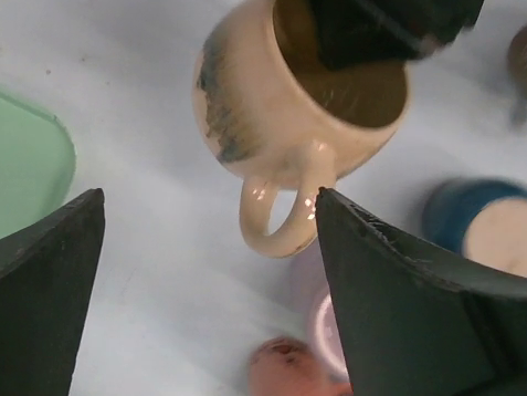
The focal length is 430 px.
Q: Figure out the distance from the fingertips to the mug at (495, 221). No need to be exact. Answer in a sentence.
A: From the end effector fingertips to the mug at (495, 221) it is 242 mm.
